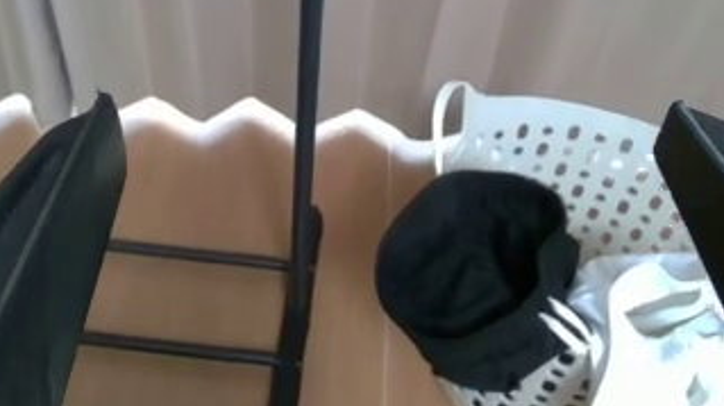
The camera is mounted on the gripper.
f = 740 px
Prompt: Need depth of pixel column 53, row 64 from the camera. I need it in cm. Reply in plain English.
Response: The range from the camera to pixel column 53, row 64 is 119.8 cm.

Prompt: Find the depth of pixel column 602, row 223. I need it in cm. Reply in plain English.
Response: Pixel column 602, row 223 sits 109.0 cm from the camera.

Prompt: closest to cam between pixel column 577, row 286 and pixel column 234, row 193? Reply in plain English.
Response: In this photo, of pixel column 577, row 286 and pixel column 234, row 193, the one closer to the camera is pixel column 577, row 286.

Prompt: From the camera, how far is pixel column 62, row 94? I need it in cm. Reply in plain English.
Response: Pixel column 62, row 94 sits 124.9 cm from the camera.

